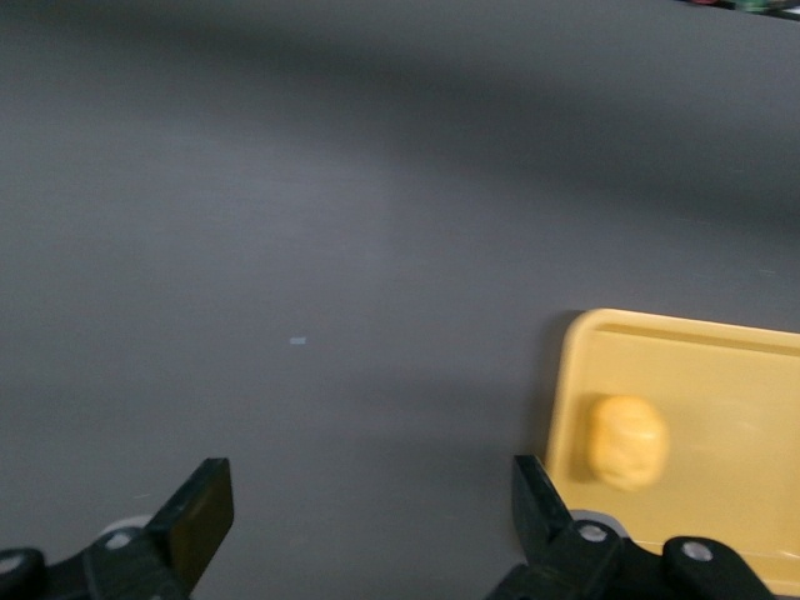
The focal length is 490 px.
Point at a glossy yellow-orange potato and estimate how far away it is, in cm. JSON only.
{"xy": [629, 431], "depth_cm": 44.4}
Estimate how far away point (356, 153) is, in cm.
46.7
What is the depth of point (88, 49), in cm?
44.8
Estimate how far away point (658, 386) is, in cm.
49.5
